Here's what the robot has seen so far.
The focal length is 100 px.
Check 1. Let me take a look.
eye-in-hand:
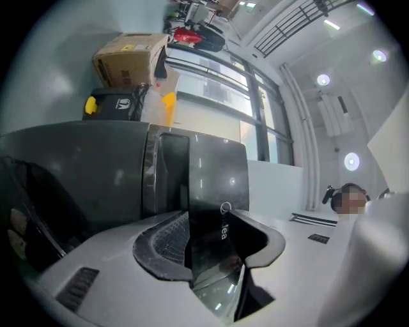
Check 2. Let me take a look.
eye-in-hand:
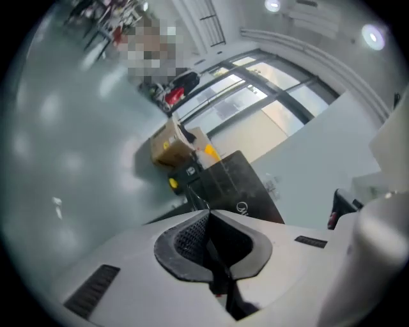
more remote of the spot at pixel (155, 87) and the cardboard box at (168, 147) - the spot at pixel (155, 87)
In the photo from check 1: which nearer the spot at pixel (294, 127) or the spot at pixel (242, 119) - the spot at pixel (242, 119)
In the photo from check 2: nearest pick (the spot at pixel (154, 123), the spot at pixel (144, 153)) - the spot at pixel (144, 153)
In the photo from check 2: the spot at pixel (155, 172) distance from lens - 1.11 m
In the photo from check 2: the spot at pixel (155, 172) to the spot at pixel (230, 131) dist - 1.55 m
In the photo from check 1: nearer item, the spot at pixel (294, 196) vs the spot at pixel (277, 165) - the spot at pixel (277, 165)
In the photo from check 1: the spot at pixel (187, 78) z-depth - 1.47 m
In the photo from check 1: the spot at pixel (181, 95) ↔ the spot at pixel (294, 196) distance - 3.49 m
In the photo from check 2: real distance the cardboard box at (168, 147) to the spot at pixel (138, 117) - 0.94 m
